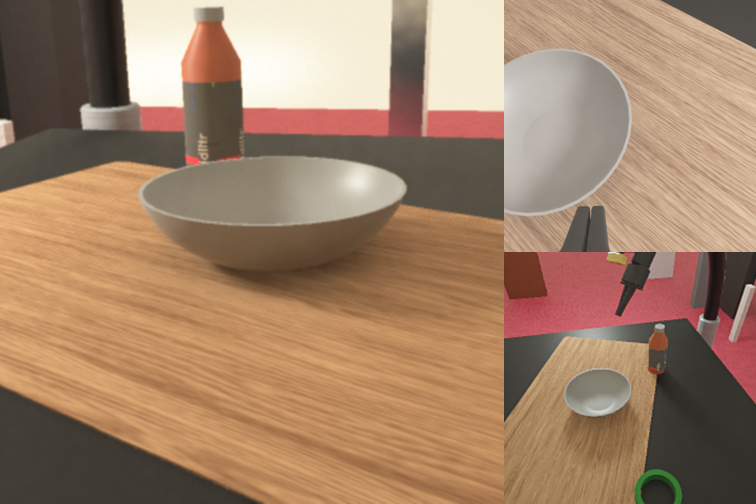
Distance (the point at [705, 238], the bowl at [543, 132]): 217 millimeters
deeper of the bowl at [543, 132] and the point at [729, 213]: the bowl at [543, 132]
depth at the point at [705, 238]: 319 millimeters
